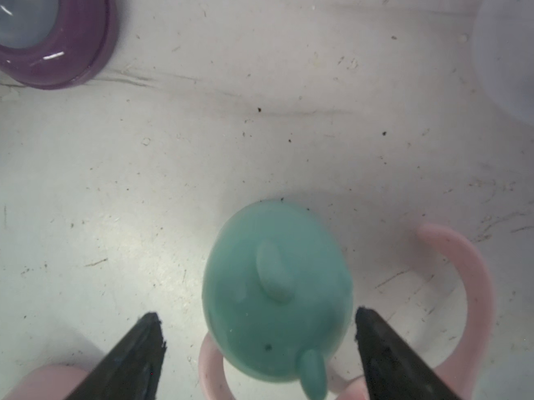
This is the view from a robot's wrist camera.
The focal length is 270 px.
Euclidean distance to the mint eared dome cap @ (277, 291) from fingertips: 1.5 cm.
